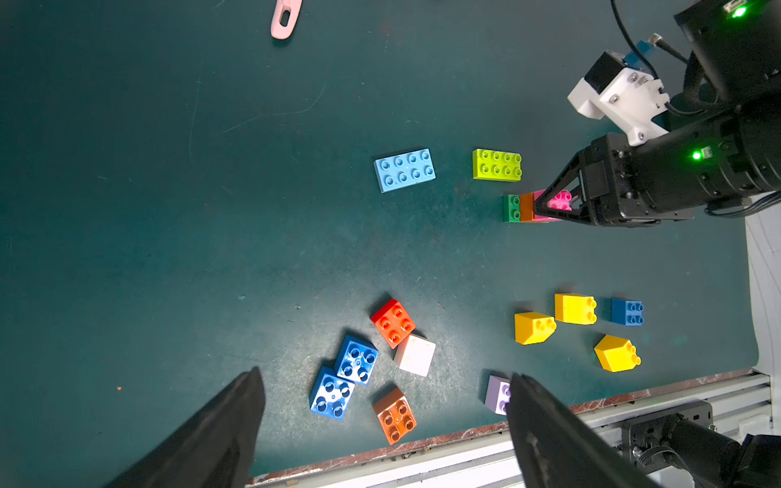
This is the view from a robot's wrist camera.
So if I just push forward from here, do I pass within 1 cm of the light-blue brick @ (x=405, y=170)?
Nope
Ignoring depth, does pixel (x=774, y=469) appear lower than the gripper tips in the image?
Yep
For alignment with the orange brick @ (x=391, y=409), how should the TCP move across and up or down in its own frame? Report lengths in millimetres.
Right 5 mm, down 174 mm
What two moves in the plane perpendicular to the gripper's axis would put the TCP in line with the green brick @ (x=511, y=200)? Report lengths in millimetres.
Right 148 mm, down 22 mm
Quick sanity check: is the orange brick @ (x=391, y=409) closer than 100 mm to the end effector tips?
Nope
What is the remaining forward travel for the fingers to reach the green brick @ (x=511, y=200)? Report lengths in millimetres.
Approximately 246 mm
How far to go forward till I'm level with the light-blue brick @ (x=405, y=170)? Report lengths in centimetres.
Approximately 22.3 cm
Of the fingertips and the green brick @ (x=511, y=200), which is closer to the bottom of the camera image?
The fingertips
